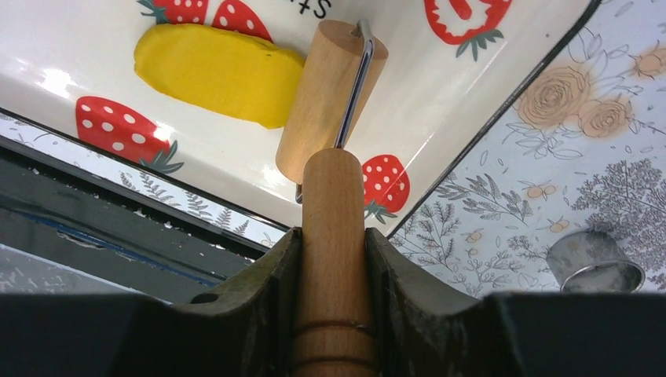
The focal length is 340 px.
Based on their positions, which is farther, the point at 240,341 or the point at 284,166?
the point at 284,166

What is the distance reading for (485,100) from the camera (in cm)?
22.2

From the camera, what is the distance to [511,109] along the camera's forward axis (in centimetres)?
22.7

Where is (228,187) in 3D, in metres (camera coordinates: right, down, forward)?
(-0.089, -0.004, 0.280)

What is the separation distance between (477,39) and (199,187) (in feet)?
0.76

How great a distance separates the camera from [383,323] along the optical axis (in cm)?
10.4

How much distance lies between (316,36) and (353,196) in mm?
85

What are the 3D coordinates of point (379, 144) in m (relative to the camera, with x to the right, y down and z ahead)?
(0.032, -0.035, 0.247)

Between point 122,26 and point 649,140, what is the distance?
357 mm

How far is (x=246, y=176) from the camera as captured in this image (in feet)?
0.89

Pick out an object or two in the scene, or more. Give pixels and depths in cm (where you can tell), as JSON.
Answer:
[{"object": "metal ring cutter", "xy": [594, 263]}, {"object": "strawberry tray", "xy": [440, 94], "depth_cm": 22.2}, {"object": "small rolling pin", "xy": [326, 102], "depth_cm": 18.0}, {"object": "dough", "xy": [212, 71], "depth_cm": 21.9}]

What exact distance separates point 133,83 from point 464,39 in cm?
21.8

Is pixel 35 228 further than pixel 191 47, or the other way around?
pixel 35 228

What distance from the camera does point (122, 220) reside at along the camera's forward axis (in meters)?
0.31

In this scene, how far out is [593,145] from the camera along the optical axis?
0.24 metres

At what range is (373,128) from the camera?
240mm

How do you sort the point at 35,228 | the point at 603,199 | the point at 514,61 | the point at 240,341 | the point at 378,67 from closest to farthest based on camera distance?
the point at 240,341, the point at 378,67, the point at 514,61, the point at 603,199, the point at 35,228

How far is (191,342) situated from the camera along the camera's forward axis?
0.05 metres
